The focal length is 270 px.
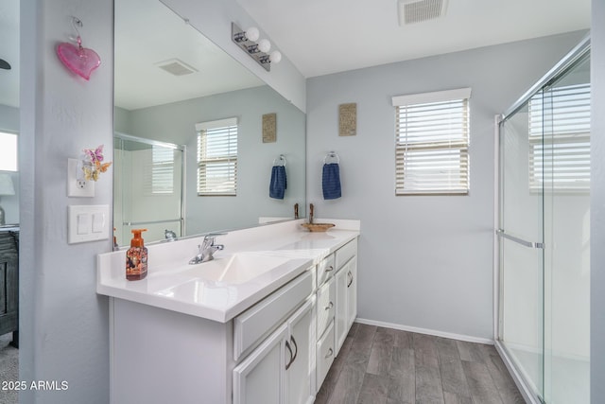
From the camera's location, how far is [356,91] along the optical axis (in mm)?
2537

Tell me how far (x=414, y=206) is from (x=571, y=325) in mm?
1234

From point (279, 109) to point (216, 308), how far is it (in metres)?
1.83

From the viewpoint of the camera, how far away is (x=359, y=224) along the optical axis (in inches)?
99.0

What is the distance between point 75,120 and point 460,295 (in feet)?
8.81

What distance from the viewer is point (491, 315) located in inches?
85.3

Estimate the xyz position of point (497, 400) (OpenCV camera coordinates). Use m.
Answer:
(1.13, 1.15, 1.55)

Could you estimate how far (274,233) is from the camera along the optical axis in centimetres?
215

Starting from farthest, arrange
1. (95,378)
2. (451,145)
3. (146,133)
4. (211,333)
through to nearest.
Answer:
(451,145)
(146,133)
(95,378)
(211,333)

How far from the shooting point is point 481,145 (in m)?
2.17

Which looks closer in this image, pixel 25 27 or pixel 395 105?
pixel 25 27

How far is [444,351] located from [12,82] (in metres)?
3.05

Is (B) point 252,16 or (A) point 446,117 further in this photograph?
(A) point 446,117

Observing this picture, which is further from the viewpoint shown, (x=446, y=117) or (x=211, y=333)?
(x=446, y=117)

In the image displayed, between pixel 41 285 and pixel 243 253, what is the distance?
80 cm

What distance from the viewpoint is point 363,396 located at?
156 cm

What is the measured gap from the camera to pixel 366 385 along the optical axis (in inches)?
65.4

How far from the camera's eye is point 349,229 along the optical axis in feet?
8.36

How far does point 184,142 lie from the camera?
1.35m

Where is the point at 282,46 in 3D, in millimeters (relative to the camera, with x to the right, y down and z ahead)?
(-165, -1260, 2186)

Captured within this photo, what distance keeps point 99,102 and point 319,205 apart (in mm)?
1952

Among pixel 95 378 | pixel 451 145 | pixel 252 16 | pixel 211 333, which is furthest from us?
pixel 451 145

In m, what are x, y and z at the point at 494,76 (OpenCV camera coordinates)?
(1.53, -1.00, 2.14)
